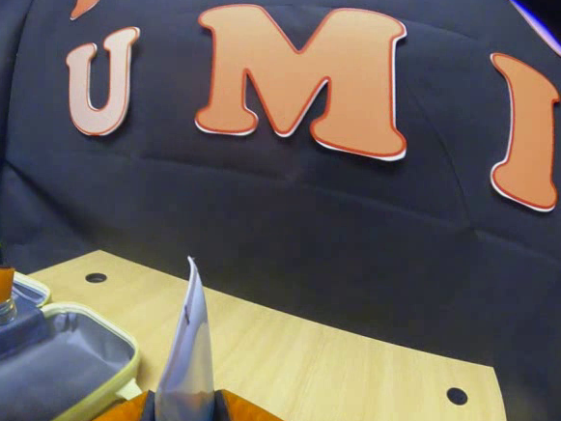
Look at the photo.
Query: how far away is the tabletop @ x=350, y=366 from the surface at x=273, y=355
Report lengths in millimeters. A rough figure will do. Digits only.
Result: 143
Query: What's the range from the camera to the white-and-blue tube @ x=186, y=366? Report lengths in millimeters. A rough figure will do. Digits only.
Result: 105
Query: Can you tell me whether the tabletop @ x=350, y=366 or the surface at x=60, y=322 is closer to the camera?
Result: surface at x=60, y=322
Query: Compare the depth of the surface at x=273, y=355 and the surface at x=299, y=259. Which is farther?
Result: surface at x=299, y=259
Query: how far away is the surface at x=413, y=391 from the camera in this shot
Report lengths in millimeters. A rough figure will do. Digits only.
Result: 438
